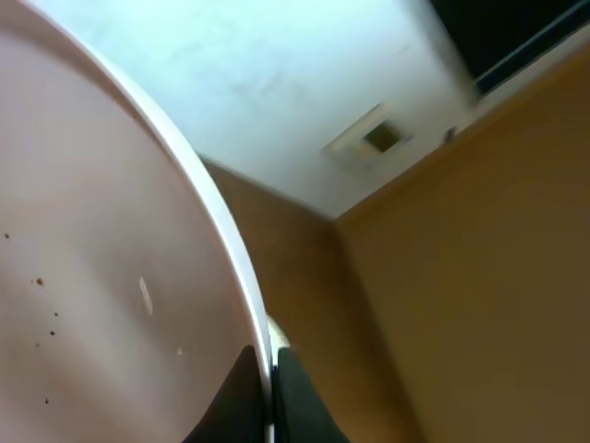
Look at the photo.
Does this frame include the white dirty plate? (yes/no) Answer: Yes
